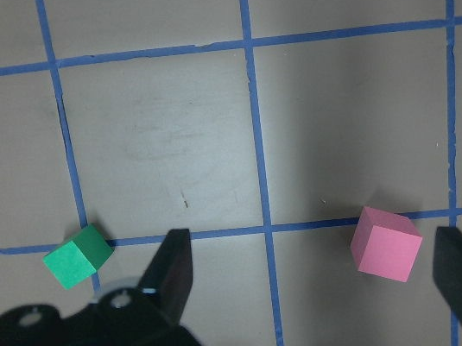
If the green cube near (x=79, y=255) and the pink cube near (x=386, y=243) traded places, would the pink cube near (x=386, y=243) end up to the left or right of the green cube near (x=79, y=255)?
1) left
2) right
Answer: 1
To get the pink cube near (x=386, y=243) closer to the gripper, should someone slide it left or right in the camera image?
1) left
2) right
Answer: 1
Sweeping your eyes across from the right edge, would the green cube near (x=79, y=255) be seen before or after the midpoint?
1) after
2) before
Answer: 1
